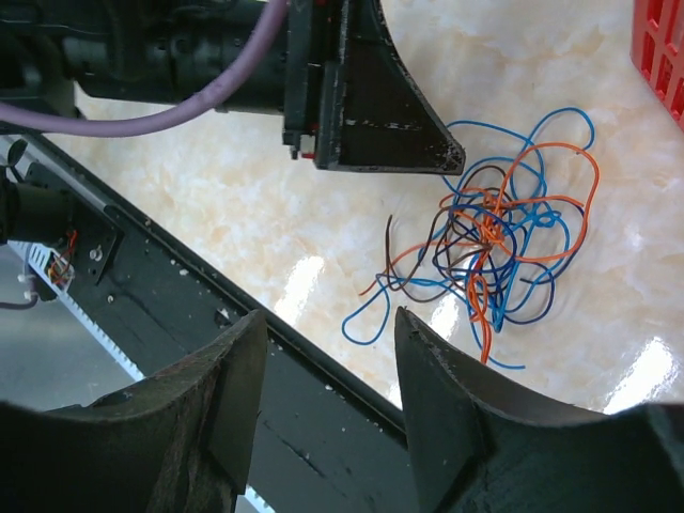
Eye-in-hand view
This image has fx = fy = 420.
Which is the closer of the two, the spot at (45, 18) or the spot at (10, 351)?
Looks like the spot at (45, 18).
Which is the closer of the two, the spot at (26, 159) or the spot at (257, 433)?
Looks like the spot at (257, 433).
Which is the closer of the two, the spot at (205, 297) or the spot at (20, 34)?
Looks like the spot at (20, 34).
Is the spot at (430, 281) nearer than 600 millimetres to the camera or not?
yes
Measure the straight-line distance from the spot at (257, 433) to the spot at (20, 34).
Around 305 millimetres.
